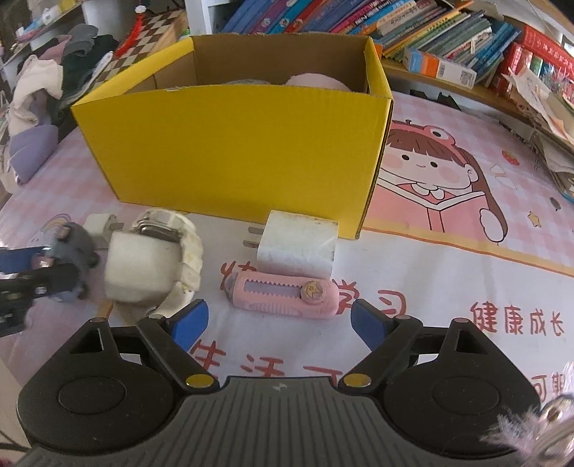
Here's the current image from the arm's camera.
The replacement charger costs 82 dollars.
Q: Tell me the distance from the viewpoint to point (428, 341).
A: Estimated at 7.3 cm.
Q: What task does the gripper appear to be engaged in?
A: Picking up small tabletop objects
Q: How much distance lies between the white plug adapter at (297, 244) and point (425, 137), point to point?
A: I get 26.5 cm.
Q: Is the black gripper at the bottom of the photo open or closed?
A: Open
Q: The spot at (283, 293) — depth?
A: About 16.7 cm.
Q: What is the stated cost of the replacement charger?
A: 82 dollars
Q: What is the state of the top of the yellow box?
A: The top of the yellow box is open.
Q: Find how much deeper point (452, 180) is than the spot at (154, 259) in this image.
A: 8.8 cm behind.
